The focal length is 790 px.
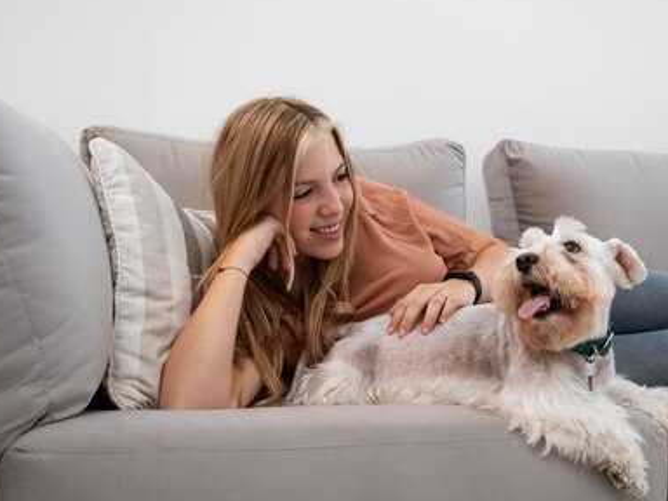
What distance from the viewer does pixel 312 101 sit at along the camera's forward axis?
259 cm

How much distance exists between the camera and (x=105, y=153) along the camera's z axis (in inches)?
62.4

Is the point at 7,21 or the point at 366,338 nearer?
the point at 366,338

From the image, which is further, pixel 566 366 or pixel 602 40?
pixel 602 40

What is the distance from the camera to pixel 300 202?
5.44ft

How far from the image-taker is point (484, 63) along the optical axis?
2744mm

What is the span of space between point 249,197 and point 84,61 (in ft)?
3.51

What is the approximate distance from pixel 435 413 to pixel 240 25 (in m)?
1.62

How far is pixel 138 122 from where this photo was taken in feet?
8.13

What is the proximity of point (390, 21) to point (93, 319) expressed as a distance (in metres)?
1.71

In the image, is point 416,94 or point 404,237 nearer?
point 404,237

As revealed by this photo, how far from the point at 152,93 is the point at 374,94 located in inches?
27.8

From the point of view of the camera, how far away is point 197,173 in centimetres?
213

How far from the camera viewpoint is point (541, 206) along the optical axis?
7.53 feet

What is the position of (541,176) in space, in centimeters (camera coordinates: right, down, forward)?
(61, -22, 231)

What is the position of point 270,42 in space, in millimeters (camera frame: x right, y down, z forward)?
(-197, -658, 2564)

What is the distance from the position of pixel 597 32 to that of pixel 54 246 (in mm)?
2242

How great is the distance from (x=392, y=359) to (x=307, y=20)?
4.54 feet

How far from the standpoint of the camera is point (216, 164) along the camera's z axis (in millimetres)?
1709

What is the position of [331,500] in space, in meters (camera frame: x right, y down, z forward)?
(0.00, 0.39, 1.22)

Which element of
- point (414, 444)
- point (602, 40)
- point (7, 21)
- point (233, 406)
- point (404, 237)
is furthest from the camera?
point (602, 40)

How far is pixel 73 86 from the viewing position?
2431mm

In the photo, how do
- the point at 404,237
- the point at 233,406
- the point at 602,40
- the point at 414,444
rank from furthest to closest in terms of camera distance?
the point at 602,40 → the point at 404,237 → the point at 233,406 → the point at 414,444
